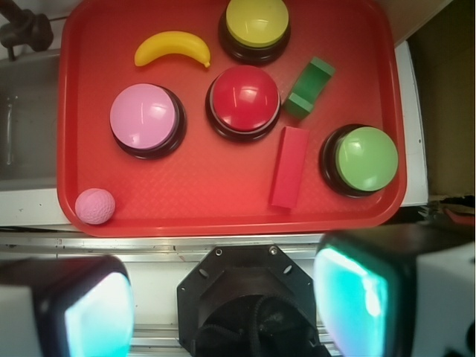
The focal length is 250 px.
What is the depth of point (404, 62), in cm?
32.1
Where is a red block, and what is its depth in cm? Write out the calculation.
Pixel: (289, 166)
Opposite edges: (282, 206), (297, 128)
Size in pixels = √((297 − 282)² + (206 − 128)²) = 79 px
Real size ≈ 9.6 cm
Distance from the camera = focal length × real size / size in pixels = 250 × 9.6 / 79 = 30.4 cm
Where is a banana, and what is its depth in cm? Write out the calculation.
Pixel: (172, 48)
Opposite edges: (138, 48), (209, 49)
Size in pixels = √((209 − 138)² + (49 − 48)²) = 71 px
Real size ≈ 8.6 cm
Distance from the camera = focal length × real size / size in pixels = 250 × 8.6 / 71 = 30.3 cm
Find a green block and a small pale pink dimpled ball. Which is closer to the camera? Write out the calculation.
Green block: at (309, 88), depth ≈ 29.8 cm
Small pale pink dimpled ball: at (95, 206), depth ≈ 24.9 cm
Comparison: 24.9 < 29.8
Answer: small pale pink dimpled ball
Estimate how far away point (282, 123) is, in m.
0.30
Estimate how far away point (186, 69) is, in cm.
30.5
